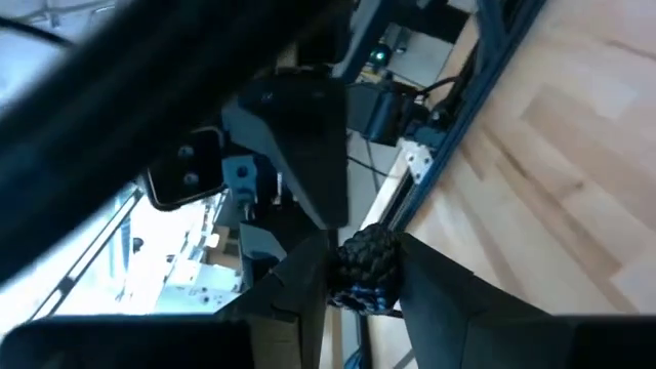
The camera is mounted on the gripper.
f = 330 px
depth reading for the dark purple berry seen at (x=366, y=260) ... 9.5 centimetres
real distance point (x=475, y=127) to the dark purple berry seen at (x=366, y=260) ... 41.9 centimetres
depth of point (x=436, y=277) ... 7.3 centimetres
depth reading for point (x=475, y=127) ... 45.5 centimetres
